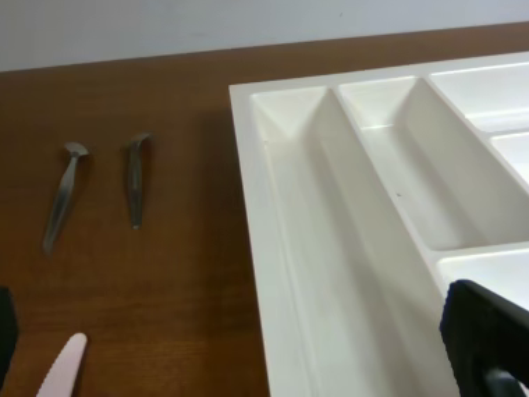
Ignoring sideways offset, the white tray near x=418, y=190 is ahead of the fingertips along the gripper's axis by 237 mm.
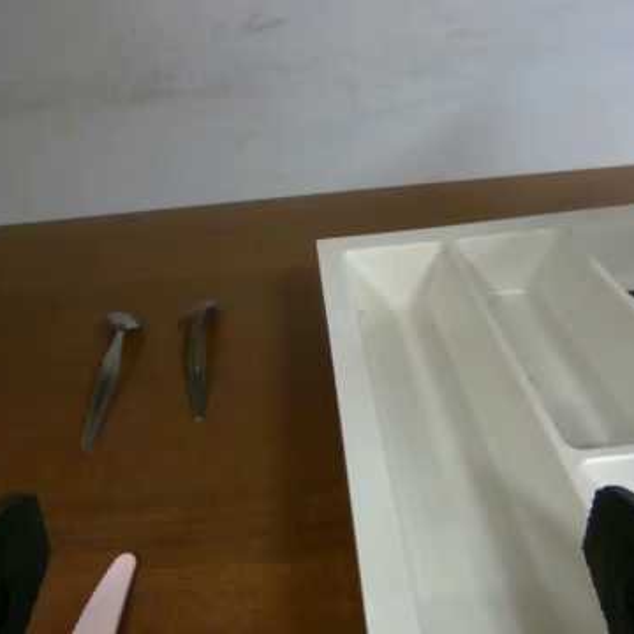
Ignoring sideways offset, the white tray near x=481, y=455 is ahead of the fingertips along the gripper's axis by 180 mm.
